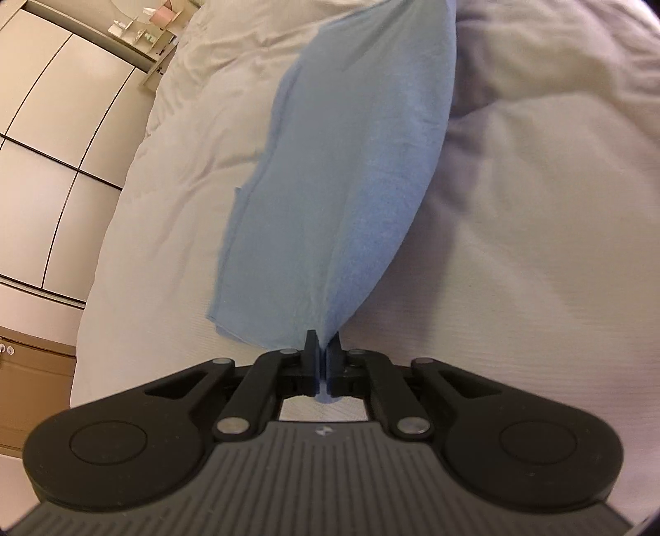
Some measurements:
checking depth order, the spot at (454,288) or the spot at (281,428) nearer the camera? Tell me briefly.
the spot at (281,428)
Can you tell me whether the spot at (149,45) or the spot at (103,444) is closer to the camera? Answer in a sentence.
The spot at (103,444) is nearer.
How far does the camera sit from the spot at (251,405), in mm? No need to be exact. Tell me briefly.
Maybe 70 mm.
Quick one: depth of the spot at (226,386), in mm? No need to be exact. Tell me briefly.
Somewhere near 84 mm.
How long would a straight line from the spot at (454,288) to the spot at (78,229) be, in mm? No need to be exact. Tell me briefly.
Approximately 2142 mm.
